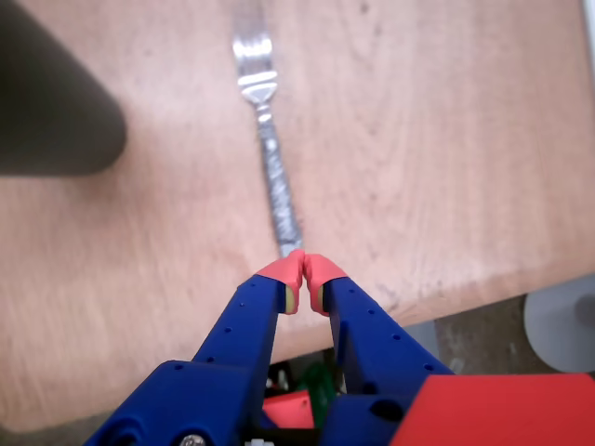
Q: Range to the point at (208, 287)? Give it in inches. Leave out the unit.
A: 12.6
Q: I'm wondering how far the point at (4, 246) is from the point at (208, 287). Give it in inches. Leave out the unit.
A: 4.2
Q: What depth would a depth sensor at the camera report for the point at (4, 246)? Give it in inches. Leave out the unit.
A: 11.7
